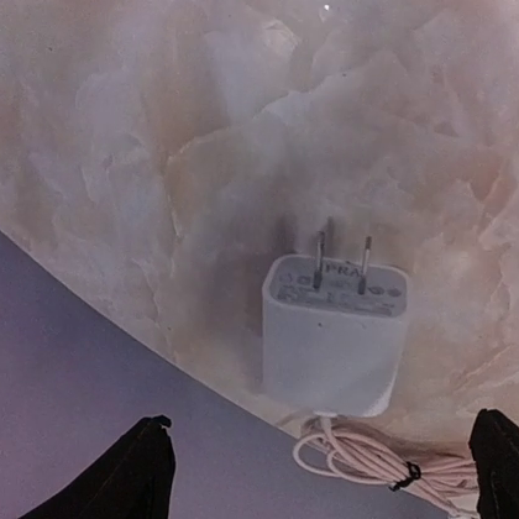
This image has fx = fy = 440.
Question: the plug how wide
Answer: 4.0 cm.

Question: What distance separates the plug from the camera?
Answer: 11.4 cm.

